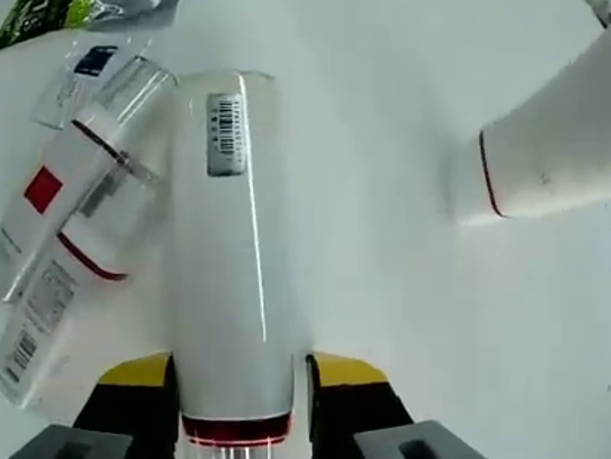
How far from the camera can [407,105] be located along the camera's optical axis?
0.155 meters

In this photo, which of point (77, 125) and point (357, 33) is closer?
point (77, 125)

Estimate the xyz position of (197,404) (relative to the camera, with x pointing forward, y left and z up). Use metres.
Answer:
(0.082, 0.031, -0.055)

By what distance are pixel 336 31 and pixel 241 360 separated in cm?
17.1

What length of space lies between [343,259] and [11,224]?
14.3 cm

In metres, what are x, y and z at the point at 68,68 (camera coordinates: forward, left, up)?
(0.121, 0.128, 0.092)

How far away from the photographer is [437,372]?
139 mm

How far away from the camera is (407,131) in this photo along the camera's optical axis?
0.152 metres

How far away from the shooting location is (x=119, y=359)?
111 millimetres

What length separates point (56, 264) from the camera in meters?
0.086

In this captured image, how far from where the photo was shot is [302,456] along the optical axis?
0.396 feet

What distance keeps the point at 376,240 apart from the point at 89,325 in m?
0.135

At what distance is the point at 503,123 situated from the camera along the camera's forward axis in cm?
10.8

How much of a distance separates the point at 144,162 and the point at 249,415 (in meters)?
0.094

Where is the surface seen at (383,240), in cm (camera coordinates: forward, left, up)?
(14.1, -3.6, -0.5)

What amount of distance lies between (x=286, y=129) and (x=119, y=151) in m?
0.074

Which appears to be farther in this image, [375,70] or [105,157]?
[375,70]

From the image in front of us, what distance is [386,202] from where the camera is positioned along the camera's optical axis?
0.144 m

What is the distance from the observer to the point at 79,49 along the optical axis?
0.405ft

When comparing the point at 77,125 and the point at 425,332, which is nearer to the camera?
the point at 77,125

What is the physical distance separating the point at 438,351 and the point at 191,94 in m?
0.158
